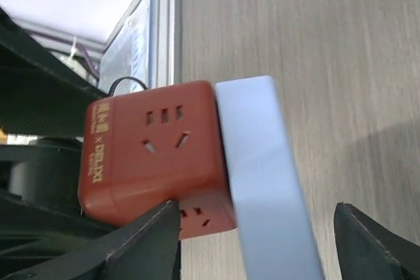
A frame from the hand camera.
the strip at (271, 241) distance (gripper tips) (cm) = 1.8
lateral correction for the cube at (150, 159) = left
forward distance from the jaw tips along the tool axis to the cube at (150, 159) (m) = 0.014
